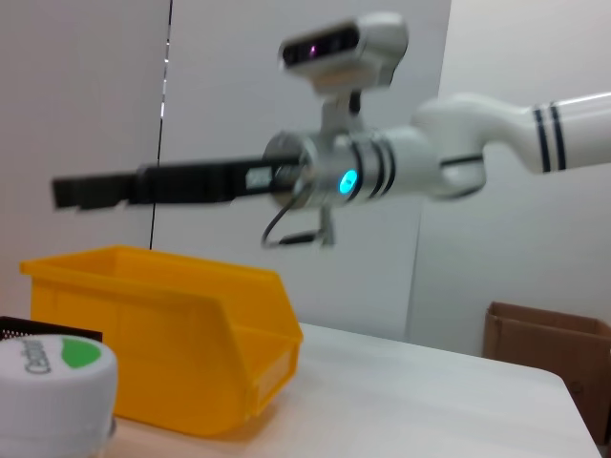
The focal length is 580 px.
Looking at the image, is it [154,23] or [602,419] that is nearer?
[154,23]

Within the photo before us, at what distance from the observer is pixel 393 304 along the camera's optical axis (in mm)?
852

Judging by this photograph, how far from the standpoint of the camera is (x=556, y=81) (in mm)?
2472

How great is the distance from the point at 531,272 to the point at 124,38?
2.409 meters

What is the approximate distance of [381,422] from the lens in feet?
1.793

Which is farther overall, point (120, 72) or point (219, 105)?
point (219, 105)

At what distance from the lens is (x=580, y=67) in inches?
96.37

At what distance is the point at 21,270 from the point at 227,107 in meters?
0.456

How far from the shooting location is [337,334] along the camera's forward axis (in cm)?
82.0

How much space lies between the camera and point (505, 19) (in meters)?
2.485

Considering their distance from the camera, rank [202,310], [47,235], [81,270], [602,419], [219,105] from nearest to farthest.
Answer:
1. [202,310]
2. [81,270]
3. [47,235]
4. [219,105]
5. [602,419]

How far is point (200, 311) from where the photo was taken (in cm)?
44.9

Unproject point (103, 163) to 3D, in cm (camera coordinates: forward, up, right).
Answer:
(75.8, 8.9, -25.3)

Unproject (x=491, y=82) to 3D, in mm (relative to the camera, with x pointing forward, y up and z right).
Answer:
(2534, 647, 829)

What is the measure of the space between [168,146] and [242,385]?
0.533m

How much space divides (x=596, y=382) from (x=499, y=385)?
1985 mm

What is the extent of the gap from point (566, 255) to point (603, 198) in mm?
297

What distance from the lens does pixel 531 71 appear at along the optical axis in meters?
2.483

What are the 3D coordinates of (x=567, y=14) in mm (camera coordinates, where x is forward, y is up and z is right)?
(2428, 900, 1109)

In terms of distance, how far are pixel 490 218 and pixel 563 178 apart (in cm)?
36.0

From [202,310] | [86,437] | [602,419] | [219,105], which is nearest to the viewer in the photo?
[86,437]

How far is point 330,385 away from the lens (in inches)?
24.55
